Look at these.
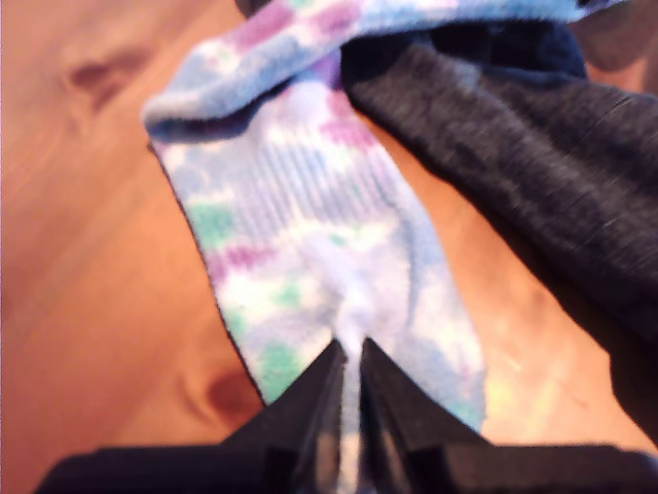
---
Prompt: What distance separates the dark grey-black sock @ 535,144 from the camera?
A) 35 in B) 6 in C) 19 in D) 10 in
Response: B

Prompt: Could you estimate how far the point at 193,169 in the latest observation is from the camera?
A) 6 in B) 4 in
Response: A

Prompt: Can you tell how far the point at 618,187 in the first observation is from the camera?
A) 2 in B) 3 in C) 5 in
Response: C

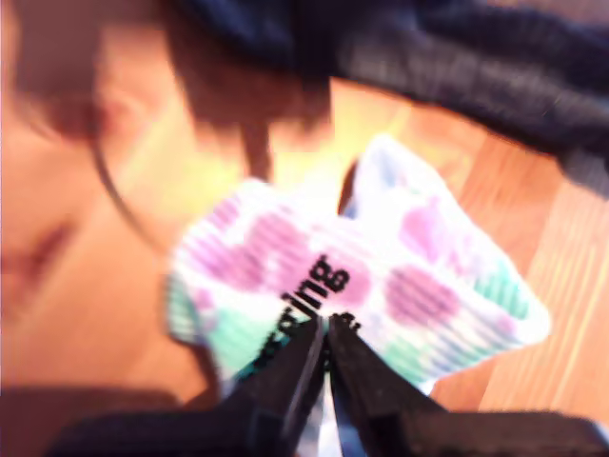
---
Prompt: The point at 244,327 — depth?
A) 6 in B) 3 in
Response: A

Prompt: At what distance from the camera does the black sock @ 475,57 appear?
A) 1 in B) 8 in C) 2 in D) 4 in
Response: B

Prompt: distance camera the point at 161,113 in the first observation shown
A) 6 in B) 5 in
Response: A

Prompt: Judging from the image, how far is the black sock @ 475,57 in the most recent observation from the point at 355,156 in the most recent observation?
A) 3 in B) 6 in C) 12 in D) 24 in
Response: A

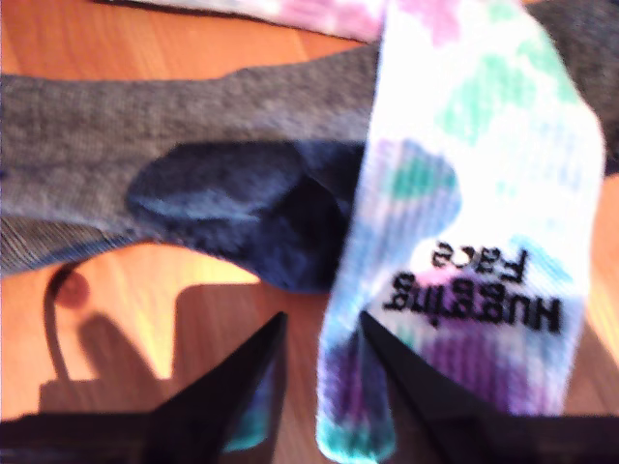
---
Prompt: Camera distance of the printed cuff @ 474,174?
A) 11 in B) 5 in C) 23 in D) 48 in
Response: B

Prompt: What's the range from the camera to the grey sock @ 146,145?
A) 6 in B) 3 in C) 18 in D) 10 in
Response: A

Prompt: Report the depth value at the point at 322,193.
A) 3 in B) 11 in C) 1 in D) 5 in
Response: D

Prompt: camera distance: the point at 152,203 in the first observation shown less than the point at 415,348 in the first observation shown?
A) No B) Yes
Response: A

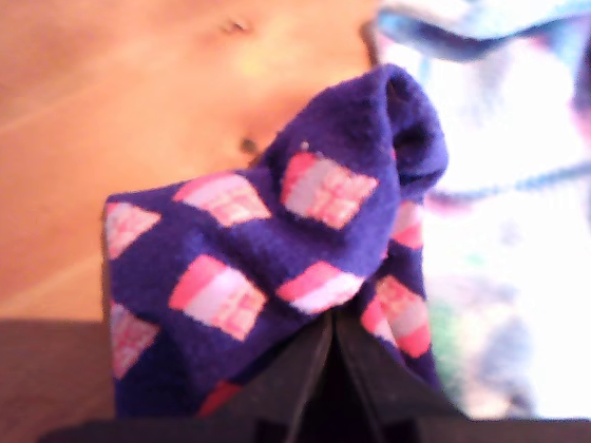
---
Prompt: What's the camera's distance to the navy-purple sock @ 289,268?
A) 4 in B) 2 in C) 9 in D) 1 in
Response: A

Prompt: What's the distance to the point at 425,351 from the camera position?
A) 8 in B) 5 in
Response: B

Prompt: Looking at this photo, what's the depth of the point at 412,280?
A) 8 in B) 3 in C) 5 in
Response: C

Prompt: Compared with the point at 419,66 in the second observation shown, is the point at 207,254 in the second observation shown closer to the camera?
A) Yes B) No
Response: A

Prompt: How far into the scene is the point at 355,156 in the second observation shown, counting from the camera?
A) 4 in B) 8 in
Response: B

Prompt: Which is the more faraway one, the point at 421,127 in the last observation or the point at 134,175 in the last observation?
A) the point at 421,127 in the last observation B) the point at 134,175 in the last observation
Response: B

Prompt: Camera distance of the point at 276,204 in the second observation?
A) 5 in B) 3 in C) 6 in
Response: C

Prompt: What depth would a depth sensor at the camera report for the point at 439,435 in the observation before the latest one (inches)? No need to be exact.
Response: 3 in

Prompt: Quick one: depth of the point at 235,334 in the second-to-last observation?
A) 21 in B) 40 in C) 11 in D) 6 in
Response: D

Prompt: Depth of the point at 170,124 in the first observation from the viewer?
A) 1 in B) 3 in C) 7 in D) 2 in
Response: C

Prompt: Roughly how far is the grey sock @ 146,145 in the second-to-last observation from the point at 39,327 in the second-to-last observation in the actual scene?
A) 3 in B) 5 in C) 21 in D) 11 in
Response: A

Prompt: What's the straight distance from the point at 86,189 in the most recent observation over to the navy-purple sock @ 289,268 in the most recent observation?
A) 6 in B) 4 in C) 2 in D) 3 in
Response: D

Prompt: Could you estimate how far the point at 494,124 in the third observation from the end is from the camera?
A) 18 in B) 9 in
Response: B

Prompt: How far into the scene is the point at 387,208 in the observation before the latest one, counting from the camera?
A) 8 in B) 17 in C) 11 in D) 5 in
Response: D

